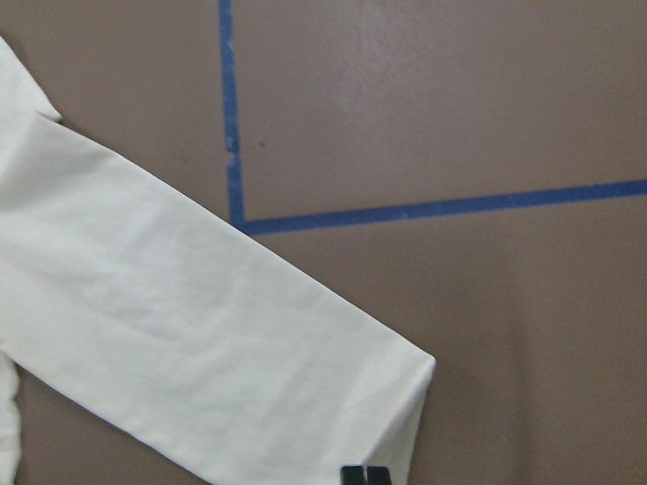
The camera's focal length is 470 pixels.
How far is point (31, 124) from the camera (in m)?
0.335
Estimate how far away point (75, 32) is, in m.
0.347
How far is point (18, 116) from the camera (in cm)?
33.6
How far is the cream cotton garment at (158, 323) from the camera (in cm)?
29.9
